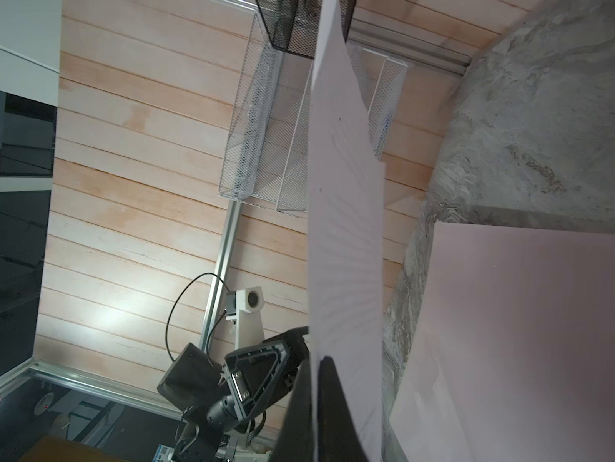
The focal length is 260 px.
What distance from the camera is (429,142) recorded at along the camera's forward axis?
2.055 feet

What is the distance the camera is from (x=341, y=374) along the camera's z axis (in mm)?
100

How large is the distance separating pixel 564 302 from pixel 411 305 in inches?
11.74

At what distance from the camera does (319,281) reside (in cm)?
8.4

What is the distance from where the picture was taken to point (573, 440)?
0.196m

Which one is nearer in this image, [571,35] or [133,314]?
[571,35]

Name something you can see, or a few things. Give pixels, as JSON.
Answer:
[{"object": "sheet", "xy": [343, 200]}]

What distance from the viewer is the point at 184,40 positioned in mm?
612

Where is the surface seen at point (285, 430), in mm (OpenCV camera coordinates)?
(-5, 46, 65)

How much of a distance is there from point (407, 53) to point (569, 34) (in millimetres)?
331

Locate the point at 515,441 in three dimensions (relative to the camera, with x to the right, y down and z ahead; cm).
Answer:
(19.2, 18.1, 23.8)

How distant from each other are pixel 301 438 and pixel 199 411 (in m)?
0.383

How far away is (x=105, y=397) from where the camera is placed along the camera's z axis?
77.0cm

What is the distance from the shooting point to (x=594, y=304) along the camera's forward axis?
0.204m

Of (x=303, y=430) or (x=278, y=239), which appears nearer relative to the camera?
(x=303, y=430)

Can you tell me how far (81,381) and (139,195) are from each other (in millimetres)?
558

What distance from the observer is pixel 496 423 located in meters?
0.263

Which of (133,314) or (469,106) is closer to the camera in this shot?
(469,106)
